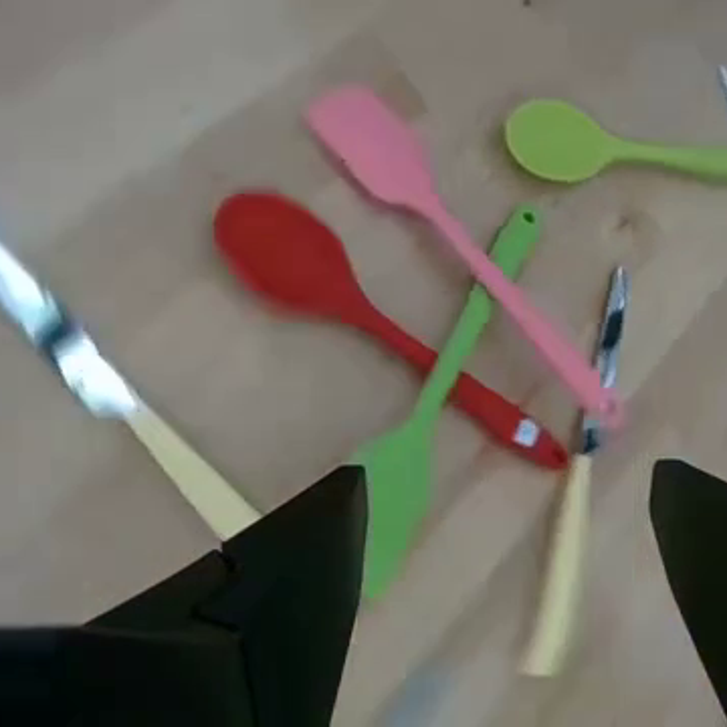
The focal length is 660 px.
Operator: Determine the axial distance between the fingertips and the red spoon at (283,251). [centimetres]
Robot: 16.9 centimetres
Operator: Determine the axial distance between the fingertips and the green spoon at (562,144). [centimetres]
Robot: 26.1 centimetres
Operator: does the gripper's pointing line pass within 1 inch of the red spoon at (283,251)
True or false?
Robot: False
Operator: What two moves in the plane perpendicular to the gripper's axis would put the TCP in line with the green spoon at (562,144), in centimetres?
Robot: 5.0 centimetres right and 5.0 centimetres up
